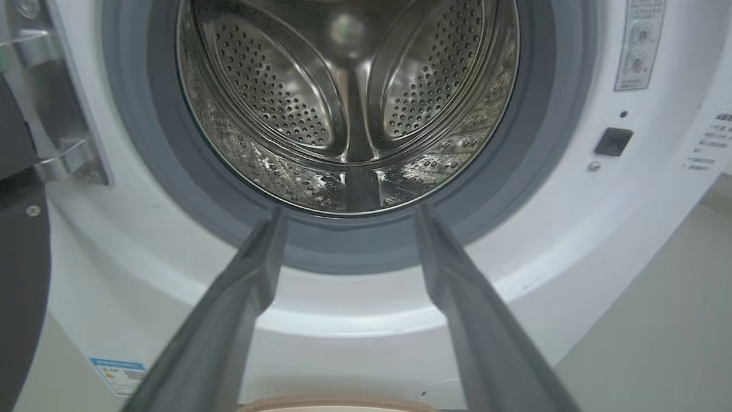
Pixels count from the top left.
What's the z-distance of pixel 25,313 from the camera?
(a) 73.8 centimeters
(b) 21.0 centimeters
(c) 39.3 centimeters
(b)

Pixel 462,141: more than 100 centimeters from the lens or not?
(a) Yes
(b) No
(b)

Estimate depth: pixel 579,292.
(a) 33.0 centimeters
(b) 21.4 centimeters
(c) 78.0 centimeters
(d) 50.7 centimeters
(a)

